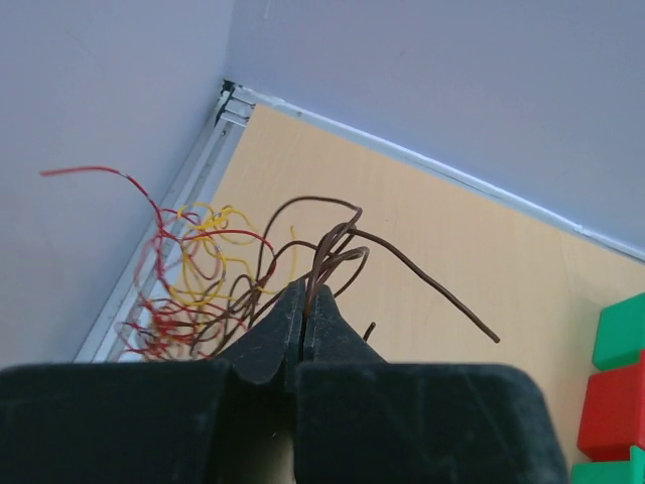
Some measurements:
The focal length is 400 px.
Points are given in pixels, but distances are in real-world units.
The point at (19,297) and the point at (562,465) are 27 cm apart.
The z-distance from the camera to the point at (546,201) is 63 cm.
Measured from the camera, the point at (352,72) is 51 cm away.
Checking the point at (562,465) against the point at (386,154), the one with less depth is the point at (562,465).
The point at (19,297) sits 22 cm from the camera.
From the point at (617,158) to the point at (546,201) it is 11 cm.
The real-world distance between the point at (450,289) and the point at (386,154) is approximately 22 cm.
